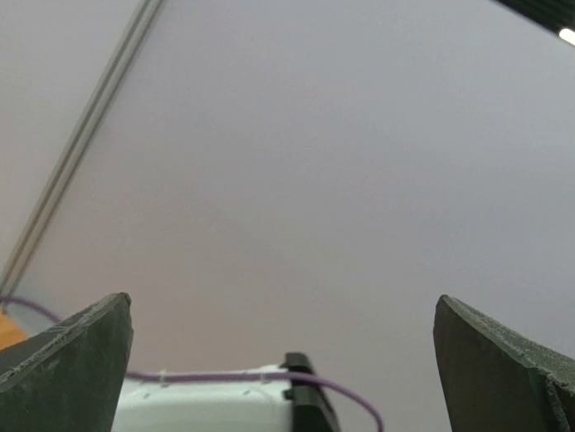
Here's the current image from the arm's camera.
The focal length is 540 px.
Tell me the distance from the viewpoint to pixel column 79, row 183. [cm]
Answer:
105.8 cm
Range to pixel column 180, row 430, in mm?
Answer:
490 mm
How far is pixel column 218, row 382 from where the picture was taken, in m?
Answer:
0.509 m
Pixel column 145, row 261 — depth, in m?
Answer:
1.016 m
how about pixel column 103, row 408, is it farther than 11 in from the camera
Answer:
nope
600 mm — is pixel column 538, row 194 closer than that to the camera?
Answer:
nope
